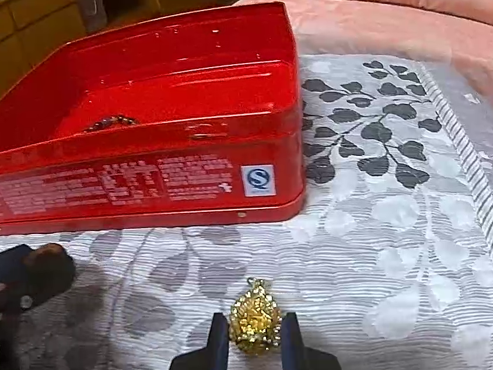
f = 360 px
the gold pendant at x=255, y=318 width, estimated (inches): 0.7
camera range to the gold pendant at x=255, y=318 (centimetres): 12.3
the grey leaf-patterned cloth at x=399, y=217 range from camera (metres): 0.188
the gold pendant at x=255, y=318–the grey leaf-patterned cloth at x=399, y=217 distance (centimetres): 11.1
